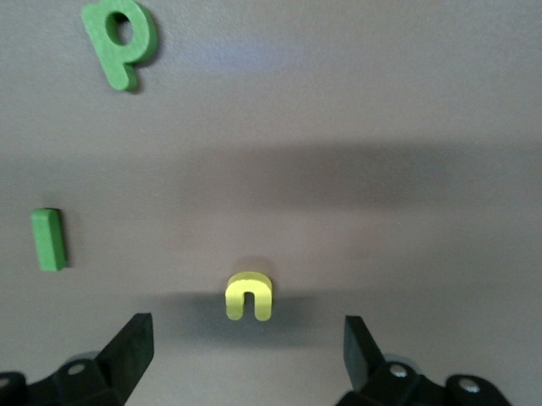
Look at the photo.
Q1. How long is the green bar, as best you can tell?
A1. 3.2 cm

Q2. Distance of the green bar from the lens?
A2. 15.3 cm

